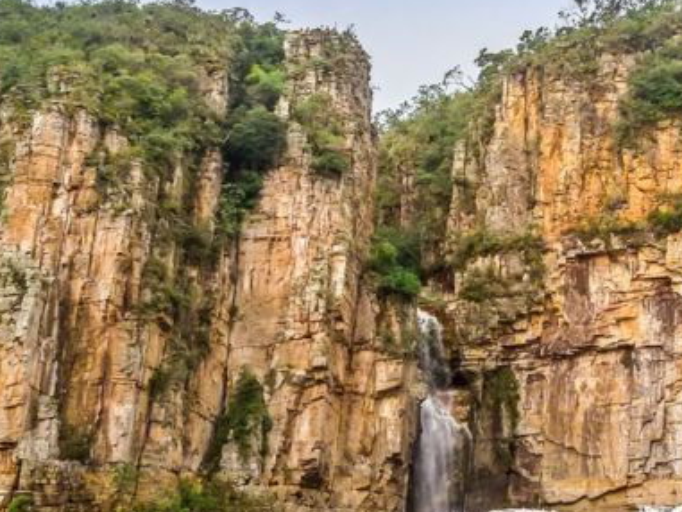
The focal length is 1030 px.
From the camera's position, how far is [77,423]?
41219 millimetres

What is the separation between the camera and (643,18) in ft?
201

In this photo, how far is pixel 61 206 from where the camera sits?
144 ft

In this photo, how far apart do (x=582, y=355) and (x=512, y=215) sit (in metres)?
9.43

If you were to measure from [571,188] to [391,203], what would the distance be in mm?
13241

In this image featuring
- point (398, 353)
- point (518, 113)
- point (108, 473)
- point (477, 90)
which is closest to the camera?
point (108, 473)

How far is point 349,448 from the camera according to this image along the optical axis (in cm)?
4768

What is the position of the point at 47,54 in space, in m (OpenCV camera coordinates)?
(-13.50, -9.28, 48.63)

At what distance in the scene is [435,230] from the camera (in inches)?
2408

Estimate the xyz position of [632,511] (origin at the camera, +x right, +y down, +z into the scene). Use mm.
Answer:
(13725, 12022, 47304)

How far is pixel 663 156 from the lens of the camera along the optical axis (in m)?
53.8

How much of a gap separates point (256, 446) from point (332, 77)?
22.0 meters

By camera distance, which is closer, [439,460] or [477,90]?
[439,460]

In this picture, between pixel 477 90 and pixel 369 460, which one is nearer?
pixel 369 460

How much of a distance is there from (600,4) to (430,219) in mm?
20405

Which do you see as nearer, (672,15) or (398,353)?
(398,353)

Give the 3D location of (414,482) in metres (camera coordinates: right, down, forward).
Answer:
(3.59, 11.10, 49.98)

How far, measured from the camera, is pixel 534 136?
57.9 meters

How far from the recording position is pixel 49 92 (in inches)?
1832

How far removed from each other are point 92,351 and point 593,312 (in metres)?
24.5

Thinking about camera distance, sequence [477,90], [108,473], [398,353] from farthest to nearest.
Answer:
[477,90]
[398,353]
[108,473]

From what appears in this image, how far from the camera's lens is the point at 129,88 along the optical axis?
4954 cm

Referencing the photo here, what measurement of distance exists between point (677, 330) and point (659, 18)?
20861mm
